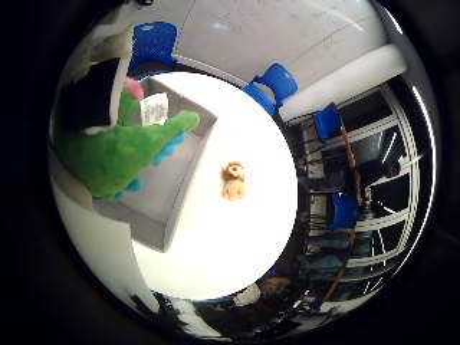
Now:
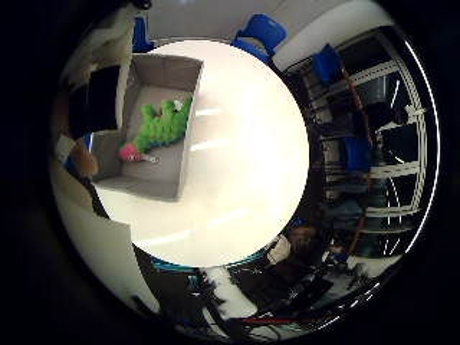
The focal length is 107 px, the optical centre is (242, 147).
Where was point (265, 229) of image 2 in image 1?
[238, 279]
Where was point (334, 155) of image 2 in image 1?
[320, 210]
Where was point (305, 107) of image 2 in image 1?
[299, 158]
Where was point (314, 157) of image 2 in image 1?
[301, 208]
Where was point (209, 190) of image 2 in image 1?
[190, 236]
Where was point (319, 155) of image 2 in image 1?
[306, 208]
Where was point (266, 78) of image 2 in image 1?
[271, 135]
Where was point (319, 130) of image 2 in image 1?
[310, 184]
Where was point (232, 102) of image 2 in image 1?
[233, 155]
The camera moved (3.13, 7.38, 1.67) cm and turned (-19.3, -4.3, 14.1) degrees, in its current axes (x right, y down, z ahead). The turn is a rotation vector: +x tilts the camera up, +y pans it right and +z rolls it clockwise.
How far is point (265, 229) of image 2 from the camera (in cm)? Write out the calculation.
Match in image 1: (238, 279)
Lens distortion: too large to triangulate
Depth by eye ≈ 41.3 cm
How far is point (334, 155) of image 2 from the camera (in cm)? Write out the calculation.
Match in image 1: (320, 210)
Lens distortion: too large to triangulate
Depth by eye ≈ 201.8 cm
